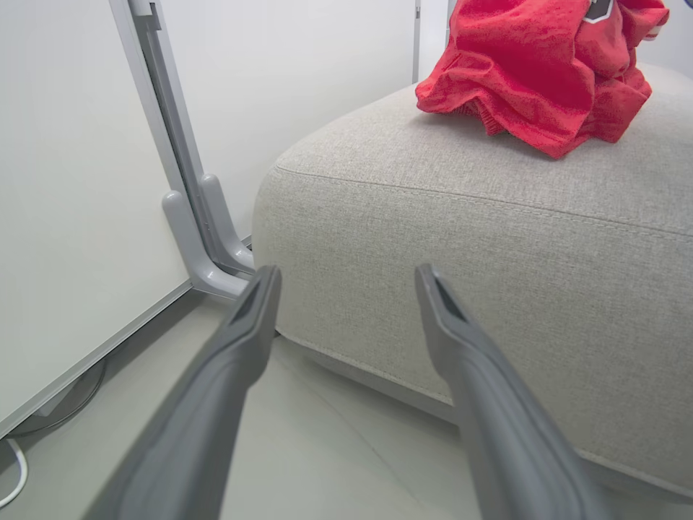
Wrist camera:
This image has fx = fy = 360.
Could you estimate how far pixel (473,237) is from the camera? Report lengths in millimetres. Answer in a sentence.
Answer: Measured from the camera, pixel (473,237) is 273 mm away.
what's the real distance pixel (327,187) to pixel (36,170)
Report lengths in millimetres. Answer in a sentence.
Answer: The Euclidean distance from pixel (327,187) to pixel (36,170) measures 357 mm.
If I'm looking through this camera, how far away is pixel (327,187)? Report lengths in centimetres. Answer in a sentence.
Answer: Pixel (327,187) has a depth from the camera of 34.3 cm.
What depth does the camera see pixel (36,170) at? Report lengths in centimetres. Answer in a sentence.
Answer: Pixel (36,170) has a depth from the camera of 41.3 cm.
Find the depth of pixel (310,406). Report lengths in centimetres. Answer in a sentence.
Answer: In camera coordinates, pixel (310,406) has a depth of 51.4 cm.
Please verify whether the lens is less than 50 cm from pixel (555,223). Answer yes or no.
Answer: yes
